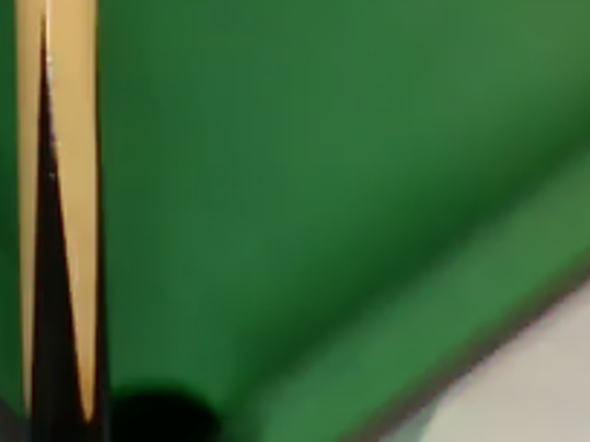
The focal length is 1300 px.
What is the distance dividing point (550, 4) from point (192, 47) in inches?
3.51

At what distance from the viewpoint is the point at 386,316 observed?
1.032ft

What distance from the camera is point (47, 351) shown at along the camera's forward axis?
0.565 feet

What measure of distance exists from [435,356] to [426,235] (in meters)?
0.030

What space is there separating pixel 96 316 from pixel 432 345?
15.3 cm

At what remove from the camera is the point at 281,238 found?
0.314 meters

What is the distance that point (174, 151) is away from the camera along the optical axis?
30.0cm

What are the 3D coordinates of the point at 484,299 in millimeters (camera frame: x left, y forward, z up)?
(-44, 318, -18)

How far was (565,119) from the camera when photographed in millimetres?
334

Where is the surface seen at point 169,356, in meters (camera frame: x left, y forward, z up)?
(0.030, 0.310, -0.032)

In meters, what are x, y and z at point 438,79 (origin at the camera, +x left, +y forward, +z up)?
(-0.033, 0.320, 0.034)

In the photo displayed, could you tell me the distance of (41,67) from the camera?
0.177 meters

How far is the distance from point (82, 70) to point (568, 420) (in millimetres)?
281

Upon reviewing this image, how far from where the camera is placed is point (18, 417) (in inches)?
10.91

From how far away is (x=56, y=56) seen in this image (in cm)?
17.7

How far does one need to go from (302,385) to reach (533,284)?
0.060 metres

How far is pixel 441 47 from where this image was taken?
31.8 centimetres
